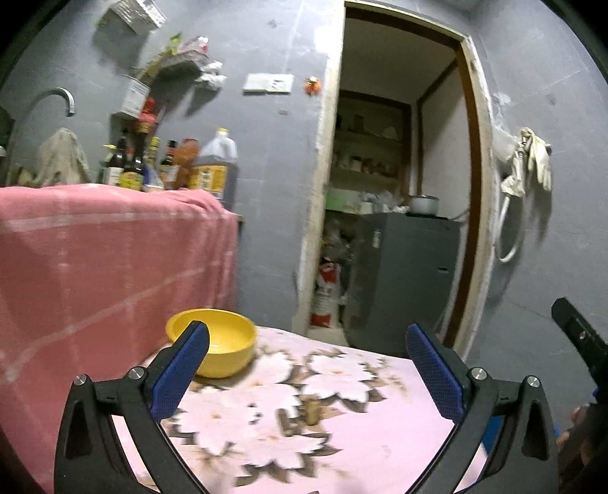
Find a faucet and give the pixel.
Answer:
(70,101)

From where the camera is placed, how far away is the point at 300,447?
7.57 inches

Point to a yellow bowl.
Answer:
(224, 348)

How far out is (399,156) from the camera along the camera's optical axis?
188.7cm

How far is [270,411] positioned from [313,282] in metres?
0.561

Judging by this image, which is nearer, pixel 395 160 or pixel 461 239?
pixel 461 239

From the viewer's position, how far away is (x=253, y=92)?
0.671 m

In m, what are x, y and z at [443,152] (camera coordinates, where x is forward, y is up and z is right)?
(1.321, 0.733, 0.979)

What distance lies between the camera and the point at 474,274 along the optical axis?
2.554ft

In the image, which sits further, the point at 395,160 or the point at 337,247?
the point at 395,160

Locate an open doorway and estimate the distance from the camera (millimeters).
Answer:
[395,190], 1961 millimeters

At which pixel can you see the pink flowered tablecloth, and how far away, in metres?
[380,437], 0.203 metres

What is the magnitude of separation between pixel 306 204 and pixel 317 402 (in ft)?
1.916

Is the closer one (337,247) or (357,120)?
(337,247)

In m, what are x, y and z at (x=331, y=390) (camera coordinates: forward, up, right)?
(0.286, -0.188, 0.037)

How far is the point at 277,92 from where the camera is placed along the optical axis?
670 millimetres

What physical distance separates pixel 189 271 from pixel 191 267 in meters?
0.010

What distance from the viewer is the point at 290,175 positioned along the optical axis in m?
0.713

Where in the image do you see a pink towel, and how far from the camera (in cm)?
[106, 247], 18.4 cm

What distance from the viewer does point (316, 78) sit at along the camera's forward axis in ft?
2.134

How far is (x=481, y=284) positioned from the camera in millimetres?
745

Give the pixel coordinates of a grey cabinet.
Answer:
(410,274)

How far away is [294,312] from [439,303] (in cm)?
87.5
